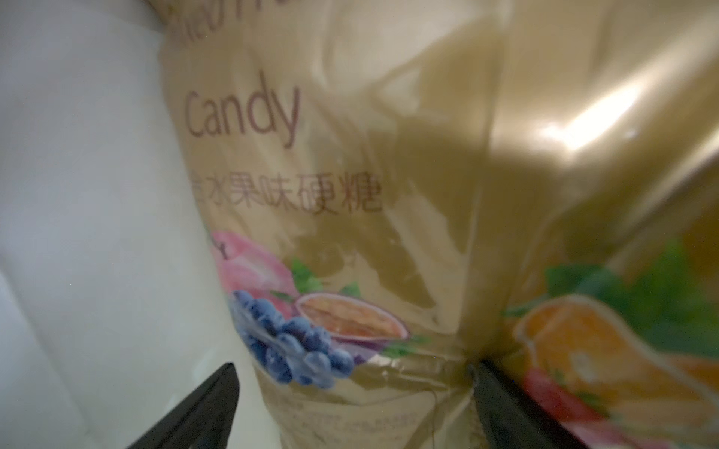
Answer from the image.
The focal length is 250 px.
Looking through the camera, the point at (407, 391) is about 8.6 centimetres away.
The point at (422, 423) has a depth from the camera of 9.2 centimetres.
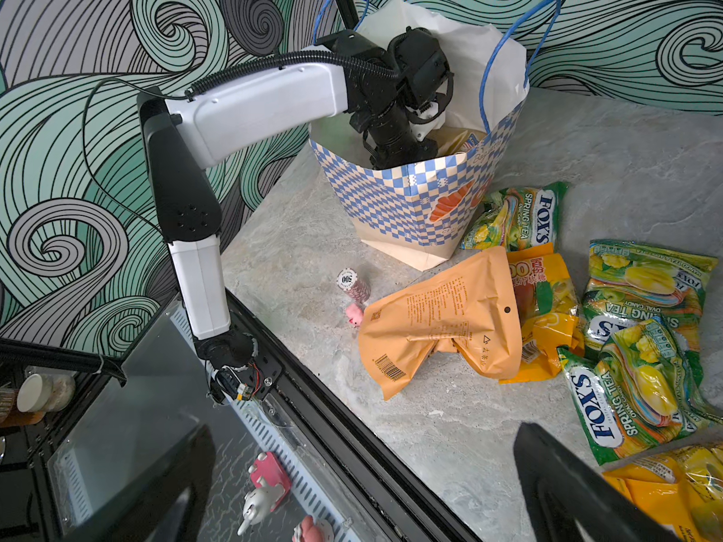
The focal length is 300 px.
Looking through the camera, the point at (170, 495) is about 7.5 centimetres away.
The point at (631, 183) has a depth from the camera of 49.1 centimetres.
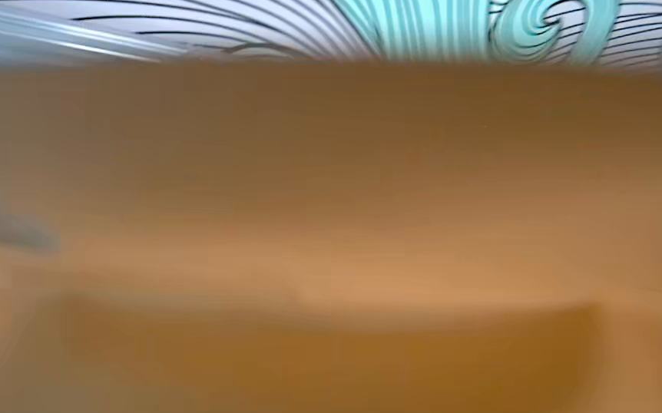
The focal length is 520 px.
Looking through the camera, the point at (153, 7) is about 38.7 centimetres away.
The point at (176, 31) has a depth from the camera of 40.4 centimetres.
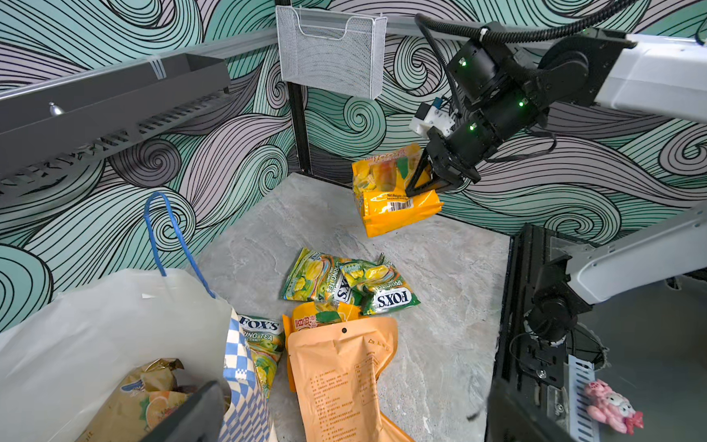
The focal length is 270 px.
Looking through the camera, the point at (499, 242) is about 70.1 centimetres away.
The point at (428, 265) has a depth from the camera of 65.2 centimetres.
